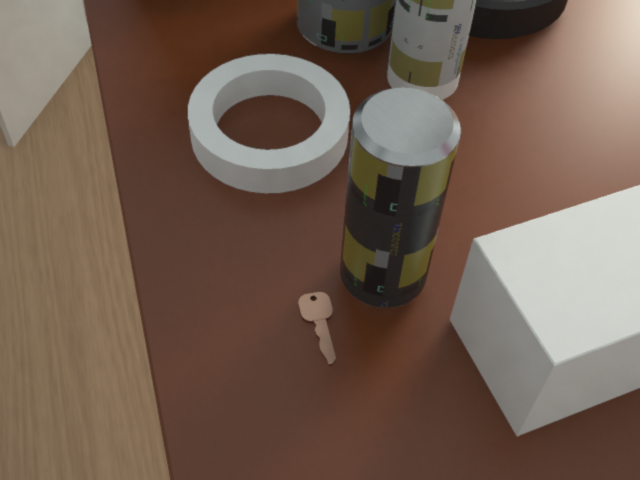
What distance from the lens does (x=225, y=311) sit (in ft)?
1.63

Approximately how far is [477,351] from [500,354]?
0.03 metres

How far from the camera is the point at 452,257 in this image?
527 millimetres

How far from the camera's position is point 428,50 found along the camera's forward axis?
0.57 meters

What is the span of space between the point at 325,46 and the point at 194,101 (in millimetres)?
119

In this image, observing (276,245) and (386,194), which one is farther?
(276,245)

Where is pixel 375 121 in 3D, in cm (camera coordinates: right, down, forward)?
(2.7, -5.7, 40.8)

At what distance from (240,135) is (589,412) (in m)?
0.29

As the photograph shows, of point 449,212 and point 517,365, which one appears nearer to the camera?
point 517,365

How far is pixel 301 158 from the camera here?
54.0cm

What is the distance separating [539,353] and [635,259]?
7.6cm

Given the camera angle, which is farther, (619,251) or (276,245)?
(276,245)

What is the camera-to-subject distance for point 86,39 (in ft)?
6.46

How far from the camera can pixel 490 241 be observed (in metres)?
0.43

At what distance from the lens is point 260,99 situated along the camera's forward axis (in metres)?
0.60

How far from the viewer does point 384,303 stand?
49.4 cm

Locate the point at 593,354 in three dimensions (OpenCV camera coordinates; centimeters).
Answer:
(13.0, 5.4, 40.1)

